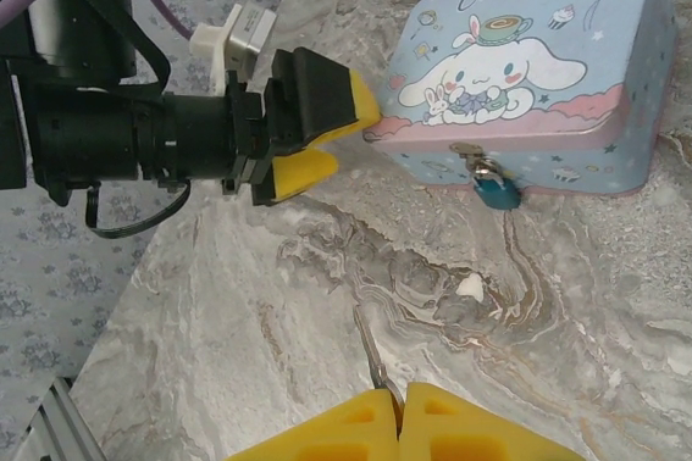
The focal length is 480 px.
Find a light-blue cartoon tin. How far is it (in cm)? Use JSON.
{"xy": [530, 72], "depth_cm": 26.5}
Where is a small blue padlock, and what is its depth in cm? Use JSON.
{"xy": [497, 192], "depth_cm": 30.9}
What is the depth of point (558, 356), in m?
0.267
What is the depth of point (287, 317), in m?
0.422
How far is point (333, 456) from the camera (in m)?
0.073
